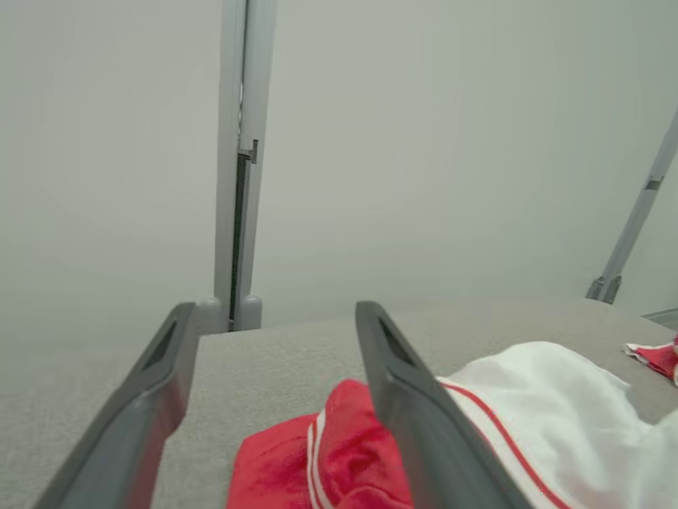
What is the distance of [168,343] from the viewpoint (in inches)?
3.30

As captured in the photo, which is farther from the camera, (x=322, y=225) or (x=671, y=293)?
(x=671, y=293)

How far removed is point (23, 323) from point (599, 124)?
45.07 inches

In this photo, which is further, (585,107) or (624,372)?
(585,107)

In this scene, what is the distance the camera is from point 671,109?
3.266 ft

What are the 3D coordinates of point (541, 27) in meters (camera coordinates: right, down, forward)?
(0.346, -0.391, 0.746)

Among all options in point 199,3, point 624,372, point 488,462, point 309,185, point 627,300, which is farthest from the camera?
point 627,300

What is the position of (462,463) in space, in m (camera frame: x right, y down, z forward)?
(0.019, 0.033, 0.062)

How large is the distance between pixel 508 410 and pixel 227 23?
1.796 ft

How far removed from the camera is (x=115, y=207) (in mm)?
530

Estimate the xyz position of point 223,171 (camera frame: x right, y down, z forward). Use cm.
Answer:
(-17.4, -12.5, 58.8)

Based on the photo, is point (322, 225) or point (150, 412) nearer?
point (150, 412)

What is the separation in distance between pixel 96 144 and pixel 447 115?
56.3 centimetres

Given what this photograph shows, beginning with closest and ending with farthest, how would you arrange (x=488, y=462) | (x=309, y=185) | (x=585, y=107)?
1. (x=488, y=462)
2. (x=309, y=185)
3. (x=585, y=107)

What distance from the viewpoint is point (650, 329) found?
20.73 inches

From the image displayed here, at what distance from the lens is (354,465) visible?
6.82 inches

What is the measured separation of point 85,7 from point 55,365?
41.8 cm

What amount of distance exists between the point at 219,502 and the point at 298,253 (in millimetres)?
528

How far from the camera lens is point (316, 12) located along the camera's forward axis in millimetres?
565

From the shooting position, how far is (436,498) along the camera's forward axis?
0.061 m

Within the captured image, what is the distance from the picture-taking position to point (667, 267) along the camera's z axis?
1264 millimetres

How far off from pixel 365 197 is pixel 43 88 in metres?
0.497

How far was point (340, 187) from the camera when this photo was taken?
0.687 m
